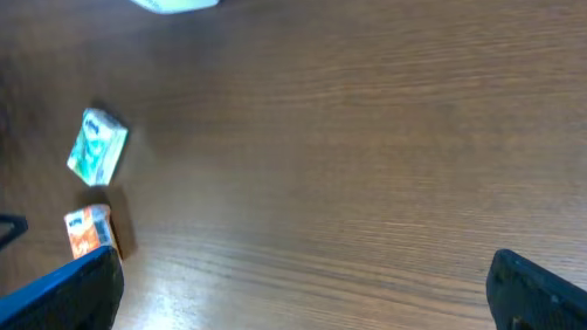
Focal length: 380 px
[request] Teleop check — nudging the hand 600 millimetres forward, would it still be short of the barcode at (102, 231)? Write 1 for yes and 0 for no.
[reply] 0
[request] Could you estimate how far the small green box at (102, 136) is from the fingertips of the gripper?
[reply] approx. 397 millimetres
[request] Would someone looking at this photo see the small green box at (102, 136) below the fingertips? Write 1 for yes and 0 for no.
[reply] 0
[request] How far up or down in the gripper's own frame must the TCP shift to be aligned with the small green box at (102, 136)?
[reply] 110 millimetres down
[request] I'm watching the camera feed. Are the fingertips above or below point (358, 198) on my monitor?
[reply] below
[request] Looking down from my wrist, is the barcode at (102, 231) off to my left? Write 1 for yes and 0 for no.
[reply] 1
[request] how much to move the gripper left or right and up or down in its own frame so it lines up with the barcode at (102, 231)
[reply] 234 millimetres left; 216 millimetres down
